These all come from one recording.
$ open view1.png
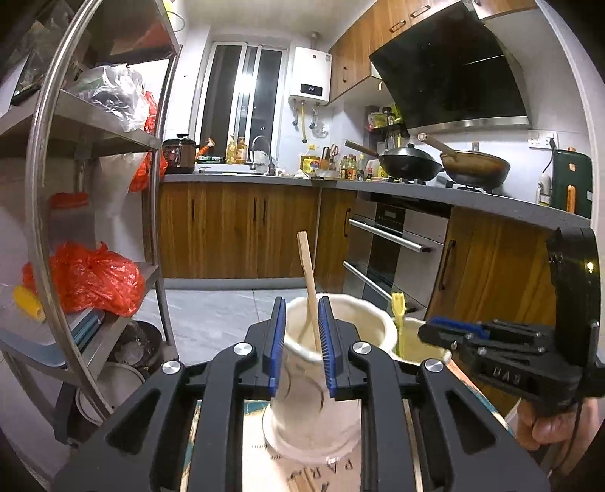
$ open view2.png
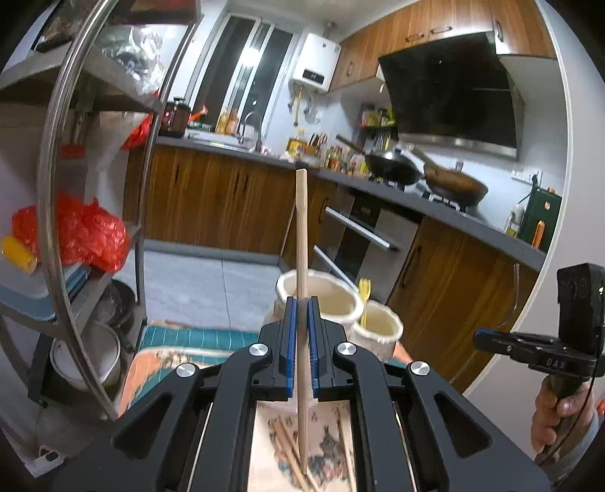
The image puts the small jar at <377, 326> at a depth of 0.28 metres.
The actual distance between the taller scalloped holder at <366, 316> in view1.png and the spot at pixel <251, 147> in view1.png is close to 2.05 metres.
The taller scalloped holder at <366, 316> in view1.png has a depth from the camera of 0.17 metres.
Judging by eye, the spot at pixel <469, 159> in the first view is 0.63 metres from the camera.
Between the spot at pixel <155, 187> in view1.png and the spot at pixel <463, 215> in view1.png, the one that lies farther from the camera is the spot at pixel <155, 187> in view1.png.
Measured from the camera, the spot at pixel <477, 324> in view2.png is 0.44 metres away.
